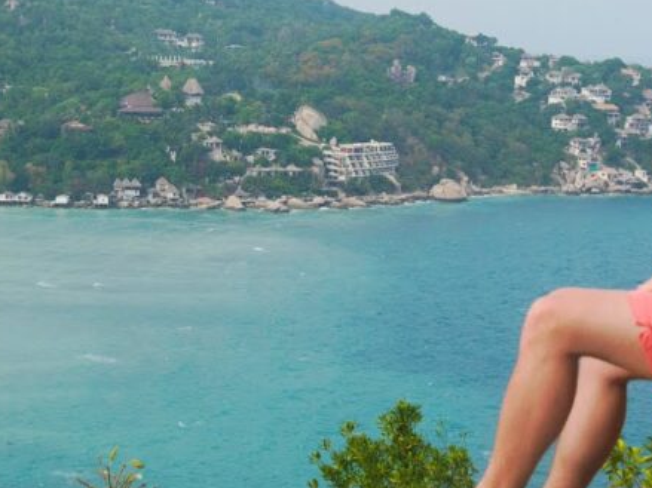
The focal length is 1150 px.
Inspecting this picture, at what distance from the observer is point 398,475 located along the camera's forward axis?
750 centimetres

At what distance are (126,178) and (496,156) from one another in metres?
18.9

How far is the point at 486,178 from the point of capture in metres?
56.9

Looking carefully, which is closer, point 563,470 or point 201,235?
point 563,470

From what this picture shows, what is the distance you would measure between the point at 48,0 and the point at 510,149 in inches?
1349

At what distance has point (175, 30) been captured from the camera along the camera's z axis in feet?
260

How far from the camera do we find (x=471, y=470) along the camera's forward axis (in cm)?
869

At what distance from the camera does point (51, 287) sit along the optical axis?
114 ft

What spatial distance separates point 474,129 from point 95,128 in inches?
776

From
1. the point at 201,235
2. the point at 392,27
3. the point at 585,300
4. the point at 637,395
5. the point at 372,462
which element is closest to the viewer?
the point at 585,300

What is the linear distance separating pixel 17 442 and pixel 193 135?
3473 cm

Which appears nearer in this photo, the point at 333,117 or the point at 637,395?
the point at 637,395

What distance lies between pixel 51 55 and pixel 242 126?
15521mm

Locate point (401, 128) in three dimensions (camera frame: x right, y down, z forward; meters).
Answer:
(3.83, -5.86, 57.64)

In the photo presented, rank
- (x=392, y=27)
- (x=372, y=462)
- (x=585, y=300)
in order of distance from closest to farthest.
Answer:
(x=585, y=300), (x=372, y=462), (x=392, y=27)

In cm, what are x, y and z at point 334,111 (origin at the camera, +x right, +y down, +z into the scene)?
(47, -688, 5933)

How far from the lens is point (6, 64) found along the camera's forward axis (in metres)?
62.9

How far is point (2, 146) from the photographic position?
53381 mm

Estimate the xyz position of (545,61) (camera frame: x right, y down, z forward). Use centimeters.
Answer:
(1425, -1184, 7341)

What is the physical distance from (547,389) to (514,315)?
29.8 m

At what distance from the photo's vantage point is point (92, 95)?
5841cm

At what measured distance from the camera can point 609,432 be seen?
265cm

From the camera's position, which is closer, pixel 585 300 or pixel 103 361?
pixel 585 300
